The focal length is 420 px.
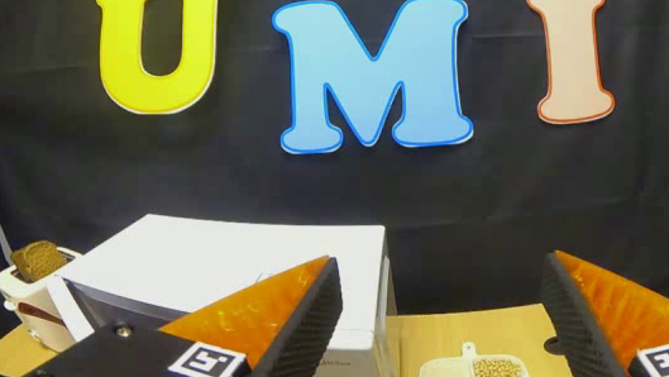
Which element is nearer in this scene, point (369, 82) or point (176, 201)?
point (369, 82)

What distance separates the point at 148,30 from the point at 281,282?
746 millimetres

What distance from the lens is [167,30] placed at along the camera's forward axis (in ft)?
2.25

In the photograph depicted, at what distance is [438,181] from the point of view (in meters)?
0.71

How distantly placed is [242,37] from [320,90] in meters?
0.18

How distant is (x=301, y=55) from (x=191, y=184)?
355mm

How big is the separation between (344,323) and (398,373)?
24.2cm

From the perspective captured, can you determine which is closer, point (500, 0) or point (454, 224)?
point (500, 0)

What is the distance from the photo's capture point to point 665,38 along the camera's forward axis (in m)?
0.54

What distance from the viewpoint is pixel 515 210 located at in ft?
2.31

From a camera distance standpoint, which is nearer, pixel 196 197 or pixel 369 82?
pixel 369 82

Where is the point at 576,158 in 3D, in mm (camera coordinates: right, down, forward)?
(446, -46, 660)

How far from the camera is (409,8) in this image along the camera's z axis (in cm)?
62.2

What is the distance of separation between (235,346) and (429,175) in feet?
2.10

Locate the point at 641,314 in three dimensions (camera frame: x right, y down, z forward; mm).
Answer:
(83, 49, 89)

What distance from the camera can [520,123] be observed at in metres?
0.66

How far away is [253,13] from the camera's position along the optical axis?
659mm

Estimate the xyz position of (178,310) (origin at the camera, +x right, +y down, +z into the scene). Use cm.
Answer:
(-16.9, 15.3, 39.1)

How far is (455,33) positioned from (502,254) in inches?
19.08

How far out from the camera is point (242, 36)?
0.67 meters

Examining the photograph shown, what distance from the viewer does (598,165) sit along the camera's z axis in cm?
65.6
